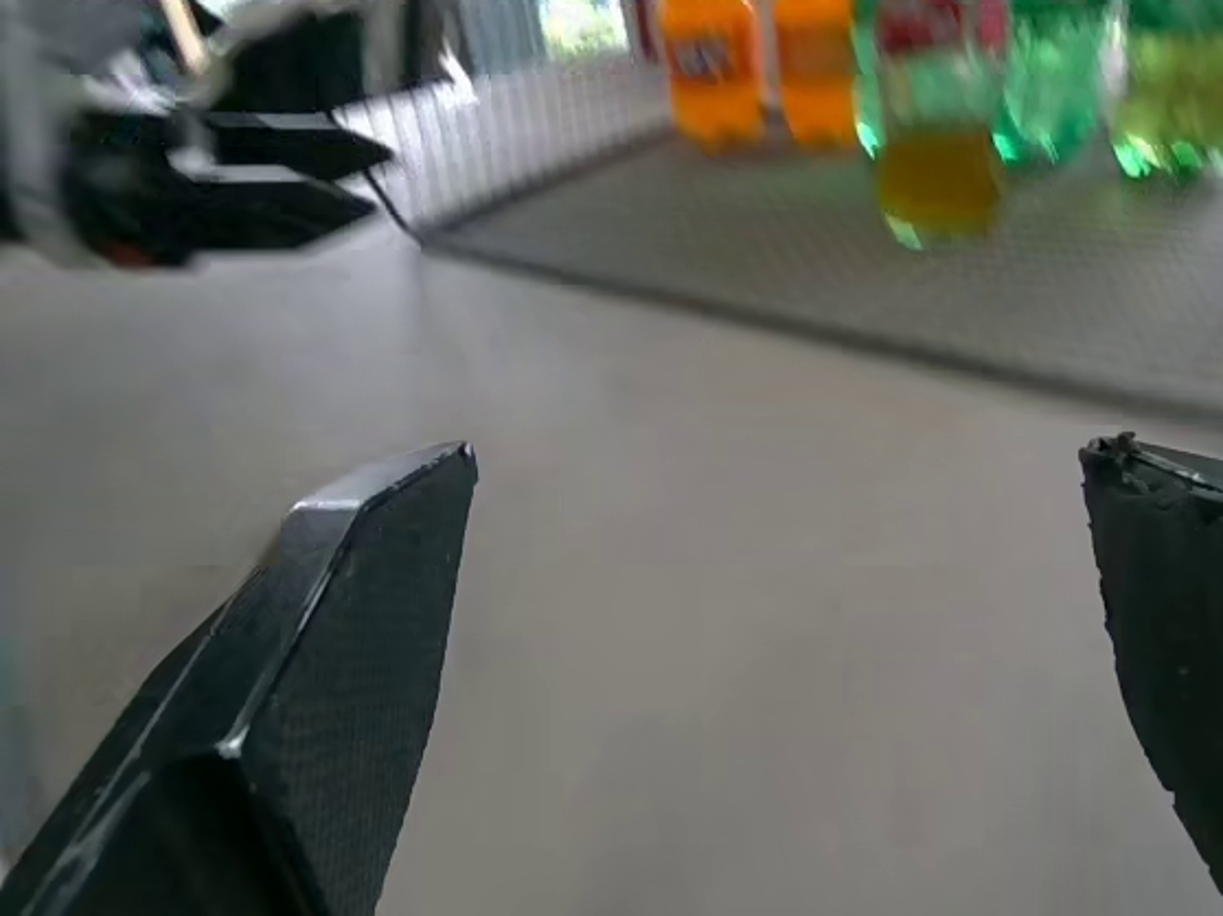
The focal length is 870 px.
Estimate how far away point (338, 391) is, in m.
0.316
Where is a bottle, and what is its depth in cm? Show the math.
Location: (704, 7)
Edge pixels: (659, 8), (748, 0)
Apparent size = sqrt((748 - 659)^2 + (8 - 0)^2) = 89 px
Actual size: about 5.4 cm
Distance = focal length * actual size / apparent size = 870 * 5.4 / 89 = 52.8 cm
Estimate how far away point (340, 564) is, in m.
0.069
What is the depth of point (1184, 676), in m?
0.078
